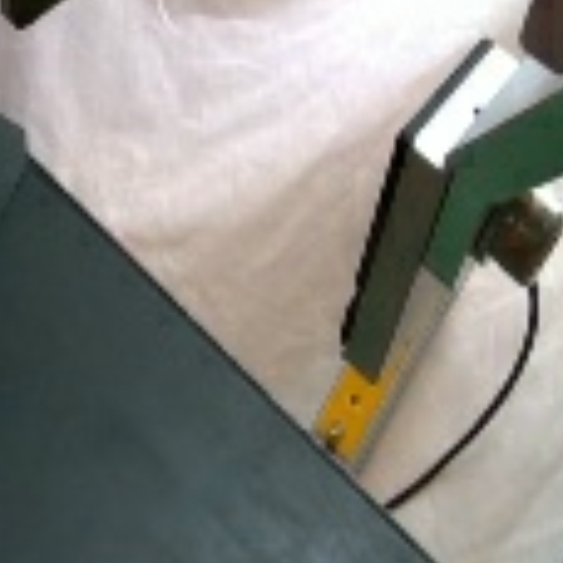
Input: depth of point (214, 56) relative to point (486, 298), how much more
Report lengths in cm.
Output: 10.1 centimetres.
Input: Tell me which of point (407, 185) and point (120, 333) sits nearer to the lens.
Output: Point (407, 185).
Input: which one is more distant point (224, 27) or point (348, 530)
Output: Point (224, 27).
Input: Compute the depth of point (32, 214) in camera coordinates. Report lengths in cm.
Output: 59.8 centimetres.
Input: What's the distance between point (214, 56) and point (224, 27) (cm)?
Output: 2.3 centimetres.
